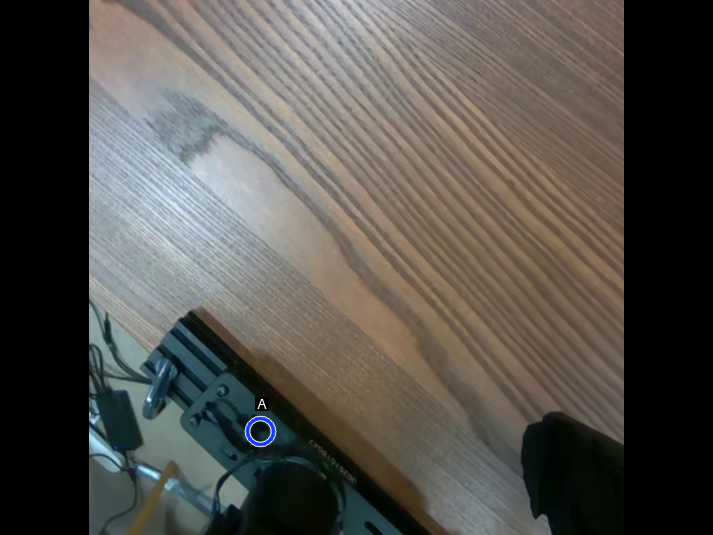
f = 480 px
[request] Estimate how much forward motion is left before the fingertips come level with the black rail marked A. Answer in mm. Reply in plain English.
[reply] That'd be 190 mm.
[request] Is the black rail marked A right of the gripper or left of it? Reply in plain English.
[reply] I'm going with left.
